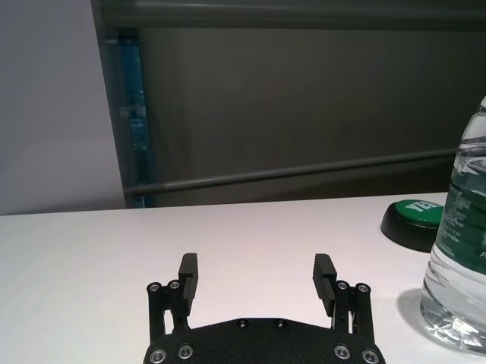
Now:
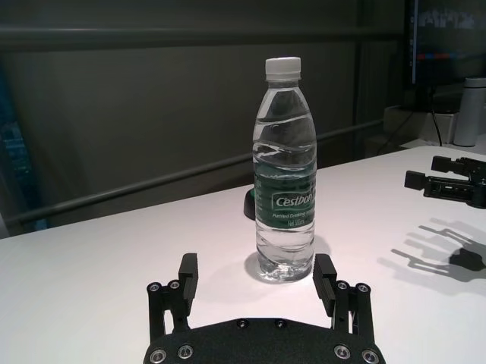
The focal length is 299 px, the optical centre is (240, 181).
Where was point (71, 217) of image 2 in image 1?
[174, 197]
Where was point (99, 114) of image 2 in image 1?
[216, 99]
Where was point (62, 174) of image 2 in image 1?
[173, 154]
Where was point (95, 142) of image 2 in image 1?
[207, 126]
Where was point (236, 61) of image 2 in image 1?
[366, 52]
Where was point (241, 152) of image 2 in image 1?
[353, 155]
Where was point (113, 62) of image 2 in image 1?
[237, 46]
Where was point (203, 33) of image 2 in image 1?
[344, 14]
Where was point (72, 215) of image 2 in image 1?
[175, 195]
